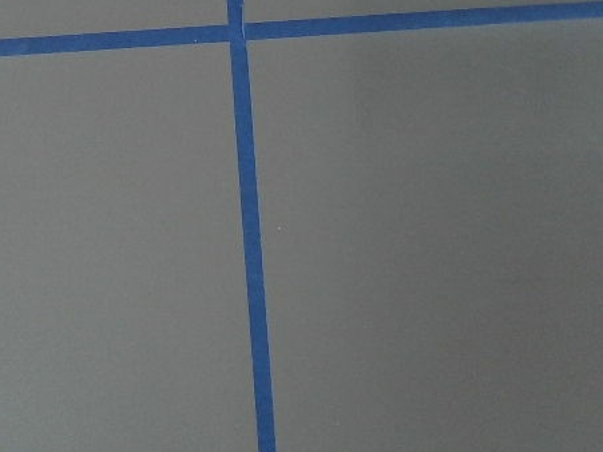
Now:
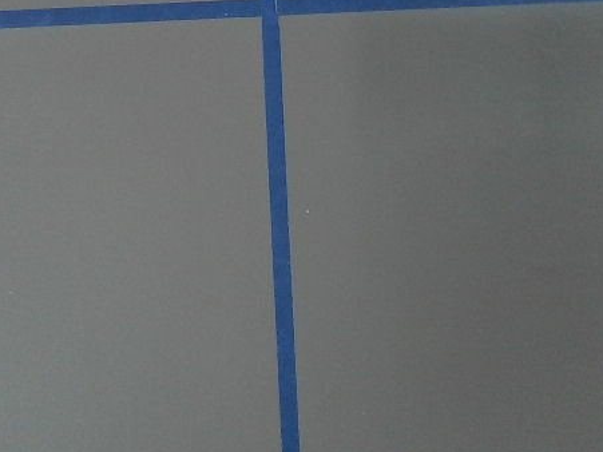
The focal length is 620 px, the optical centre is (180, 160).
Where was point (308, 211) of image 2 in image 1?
[279, 228]
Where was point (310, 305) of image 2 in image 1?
[283, 319]
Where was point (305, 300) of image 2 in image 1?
[278, 313]
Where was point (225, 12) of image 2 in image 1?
[194, 38]
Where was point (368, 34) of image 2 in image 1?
[332, 56]
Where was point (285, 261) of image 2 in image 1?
[258, 276]
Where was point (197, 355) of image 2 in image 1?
[175, 370]
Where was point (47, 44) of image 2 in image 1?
[24, 72]
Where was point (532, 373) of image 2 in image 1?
[499, 379]
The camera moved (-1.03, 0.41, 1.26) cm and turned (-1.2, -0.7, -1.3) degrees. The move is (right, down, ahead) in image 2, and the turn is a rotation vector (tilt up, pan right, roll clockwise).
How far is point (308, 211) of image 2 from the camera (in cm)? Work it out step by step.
Same point in image 1: (279, 228)
Lens distortion: small
Corrected for the turn = (279, 228) rotated by (1.2, 0.7, 1.3) degrees = (285, 217)
Disparity in x = 285 − 308 = -23 px
Pixels from centre = 285 − 180 = 105 px
Depth = (focal length × move right − pixels from centre × move ahead) ÷ disparity = (620 × (-1.03) − 105 × 1.26) ÷ (-23) = (-638.6 − 132.3) ÷ (-23) = -770.9 ÷ (-23) = 33.5 cm
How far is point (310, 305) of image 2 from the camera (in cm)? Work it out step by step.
Same point in image 1: (283, 319)
Lens distortion: small
Corrected for the turn = (283, 319) rotated by (1.2, 0.7, 1.3) degrees = (287, 308)
Disparity in x = 287 − 310 = -23 px
Pixels from centre = 287 − 180 = 107 px
Depth = (focal length × move right − pixels from centre × move ahead) ÷ disparity = (620 × (-1.03) − 107 × 1.26) ÷ (-23) = (-638.6 − 134.82) ÷ (-23) = -773.42 ÷ (-23) = 33.6 cm
